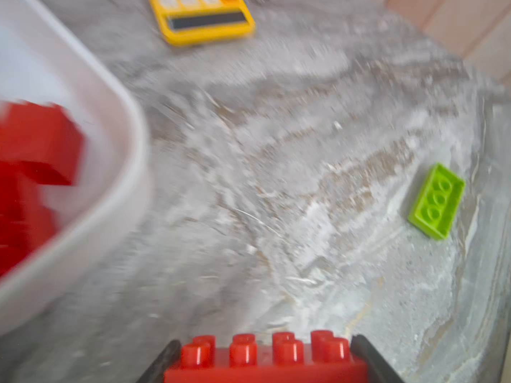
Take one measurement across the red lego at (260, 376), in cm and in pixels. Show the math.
Actual span ≈ 6.2 cm
Edge pixels: (164, 376), (366, 376)
Span in pixels = 366 − 164 = 202 px
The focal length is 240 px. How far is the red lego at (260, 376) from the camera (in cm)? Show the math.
Depth = focal length × actual span / span in pixels = 240 × 6.2 / 202 = 7.4 cm
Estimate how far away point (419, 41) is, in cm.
29.9
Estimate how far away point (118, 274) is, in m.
0.164
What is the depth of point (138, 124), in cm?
12.7
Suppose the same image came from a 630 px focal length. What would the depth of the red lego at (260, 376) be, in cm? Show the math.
Depth = focal length × actual span / span in pixels = 630 × 6.2 / 202 = 19.3 cm
